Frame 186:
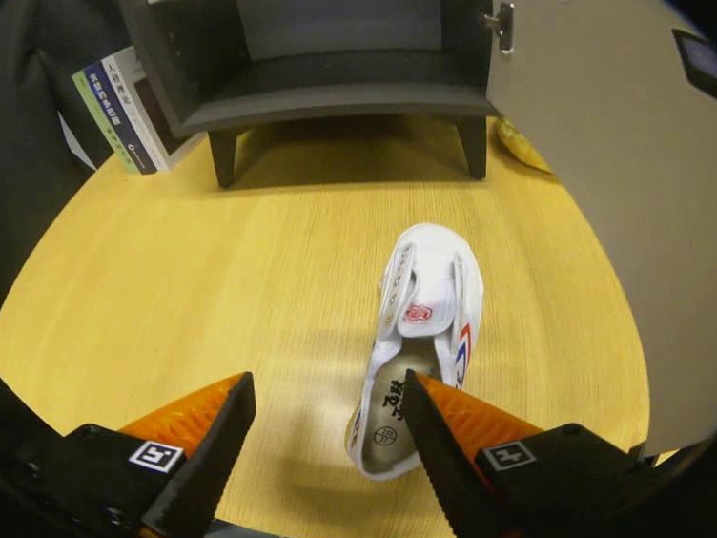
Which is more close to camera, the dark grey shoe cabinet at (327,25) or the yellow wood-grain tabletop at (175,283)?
The nearer one is the yellow wood-grain tabletop.
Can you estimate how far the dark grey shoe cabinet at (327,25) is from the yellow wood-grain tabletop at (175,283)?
My estimate is 50.4 cm.
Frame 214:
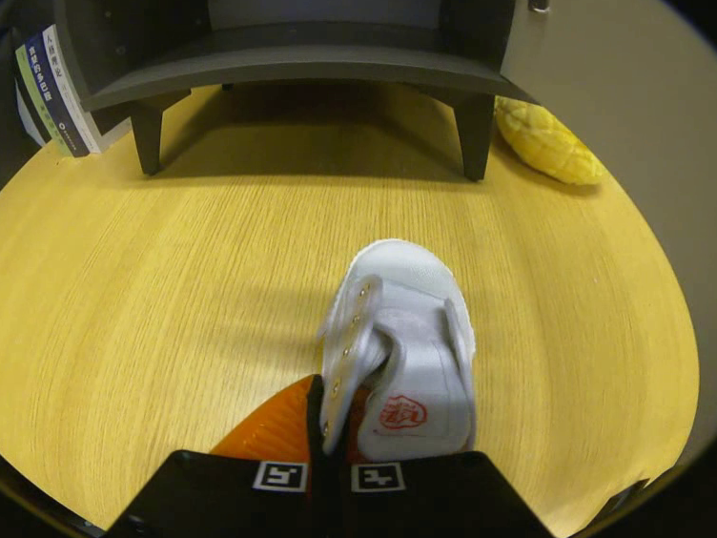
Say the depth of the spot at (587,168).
I'd say 25.8 cm.
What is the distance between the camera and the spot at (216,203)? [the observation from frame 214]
Approximately 24.4 cm.
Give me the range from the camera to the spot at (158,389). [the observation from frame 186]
22.4 cm or so.
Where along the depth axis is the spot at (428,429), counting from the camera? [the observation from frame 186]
Around 10.6 cm.
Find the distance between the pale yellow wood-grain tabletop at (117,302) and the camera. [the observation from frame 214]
Roughly 18.4 cm from the viewpoint.
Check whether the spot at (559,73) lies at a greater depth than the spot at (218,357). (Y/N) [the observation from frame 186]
N
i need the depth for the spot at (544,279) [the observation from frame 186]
Somewhere near 27.9 cm.
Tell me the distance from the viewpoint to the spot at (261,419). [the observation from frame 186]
It's about 22.1 cm away.
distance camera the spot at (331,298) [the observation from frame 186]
I'd say 28.2 cm.
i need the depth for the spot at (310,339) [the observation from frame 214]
Around 18.7 cm.
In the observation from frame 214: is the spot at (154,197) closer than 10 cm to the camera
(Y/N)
N
